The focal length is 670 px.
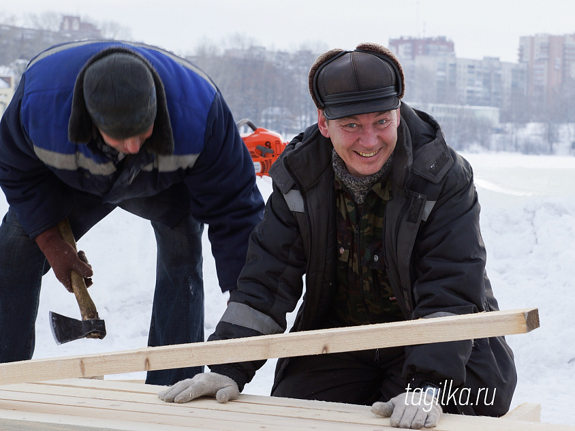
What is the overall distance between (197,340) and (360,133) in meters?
1.46

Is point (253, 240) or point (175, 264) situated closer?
point (253, 240)

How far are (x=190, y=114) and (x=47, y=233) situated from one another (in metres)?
0.85

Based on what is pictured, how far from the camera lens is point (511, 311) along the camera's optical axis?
5.17ft

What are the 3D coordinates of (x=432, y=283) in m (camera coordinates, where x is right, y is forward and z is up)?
(0.44, 2.02, -0.21)

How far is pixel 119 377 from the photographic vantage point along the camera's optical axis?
4225mm

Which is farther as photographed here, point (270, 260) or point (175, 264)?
point (175, 264)

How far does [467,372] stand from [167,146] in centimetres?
130

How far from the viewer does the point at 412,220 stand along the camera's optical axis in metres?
2.07

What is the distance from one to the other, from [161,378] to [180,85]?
4.31 ft

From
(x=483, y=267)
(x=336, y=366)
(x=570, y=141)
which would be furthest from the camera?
(x=570, y=141)

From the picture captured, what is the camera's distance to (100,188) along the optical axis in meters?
2.67

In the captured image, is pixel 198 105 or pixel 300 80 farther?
pixel 300 80

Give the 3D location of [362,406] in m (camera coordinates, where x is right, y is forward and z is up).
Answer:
(0.23, 2.04, -0.59)

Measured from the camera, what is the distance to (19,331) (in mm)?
2936

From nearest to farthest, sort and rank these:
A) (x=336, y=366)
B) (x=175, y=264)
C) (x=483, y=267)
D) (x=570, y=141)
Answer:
(x=483, y=267) → (x=336, y=366) → (x=175, y=264) → (x=570, y=141)

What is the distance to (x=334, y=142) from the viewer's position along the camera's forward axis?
6.93ft

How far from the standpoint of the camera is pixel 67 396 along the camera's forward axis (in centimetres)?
224

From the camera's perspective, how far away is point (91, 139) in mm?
2394

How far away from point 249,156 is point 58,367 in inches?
47.9

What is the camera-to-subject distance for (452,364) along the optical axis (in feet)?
6.27

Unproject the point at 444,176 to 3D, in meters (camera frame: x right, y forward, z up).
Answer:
(0.49, 2.06, 0.12)

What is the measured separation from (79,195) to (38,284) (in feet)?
1.50
